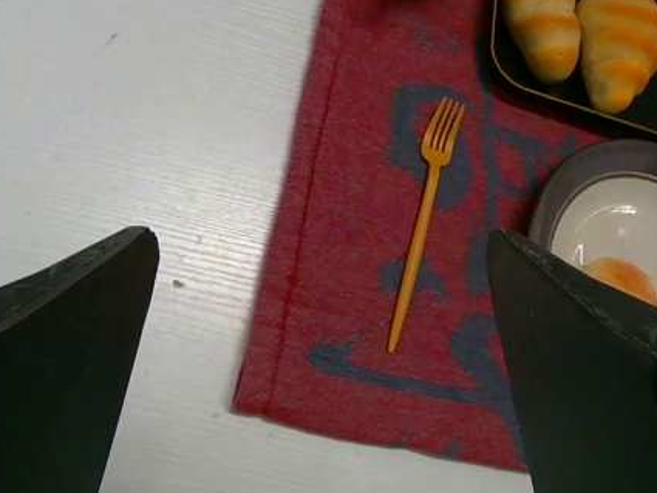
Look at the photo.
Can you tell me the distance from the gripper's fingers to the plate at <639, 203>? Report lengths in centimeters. 38.9 cm.
